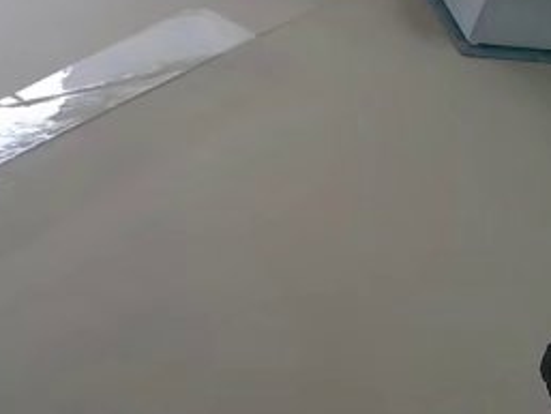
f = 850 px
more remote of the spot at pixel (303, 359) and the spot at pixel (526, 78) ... the spot at pixel (526, 78)
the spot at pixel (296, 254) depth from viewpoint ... 22.3 cm
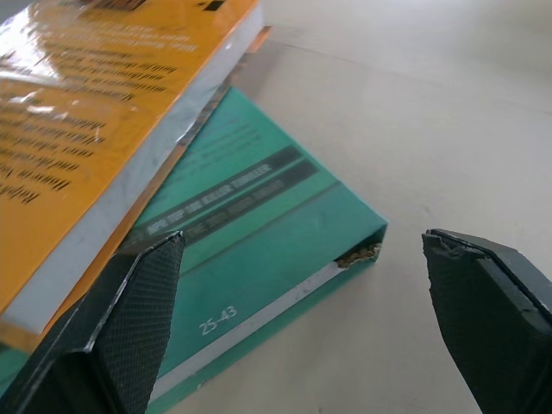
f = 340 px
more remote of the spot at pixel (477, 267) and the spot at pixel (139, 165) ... the spot at pixel (139, 165)
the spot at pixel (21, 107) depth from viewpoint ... 15.6 cm
